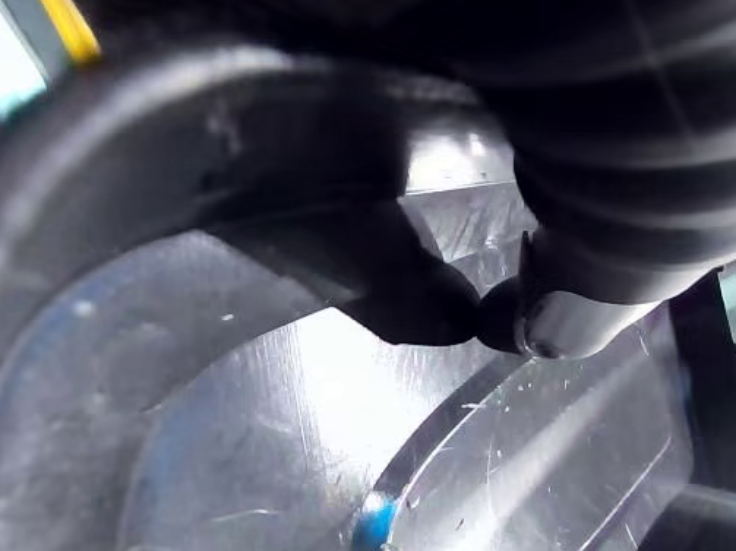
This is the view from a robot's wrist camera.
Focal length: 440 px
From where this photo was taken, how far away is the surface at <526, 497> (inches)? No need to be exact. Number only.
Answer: 6
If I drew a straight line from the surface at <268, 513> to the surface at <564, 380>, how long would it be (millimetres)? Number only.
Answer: 117
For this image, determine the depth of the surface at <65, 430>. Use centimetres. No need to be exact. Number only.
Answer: 8
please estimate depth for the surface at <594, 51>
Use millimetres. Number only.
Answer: 40
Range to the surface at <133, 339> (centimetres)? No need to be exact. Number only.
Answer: 9
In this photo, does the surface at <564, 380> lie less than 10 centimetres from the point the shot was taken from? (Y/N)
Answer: N
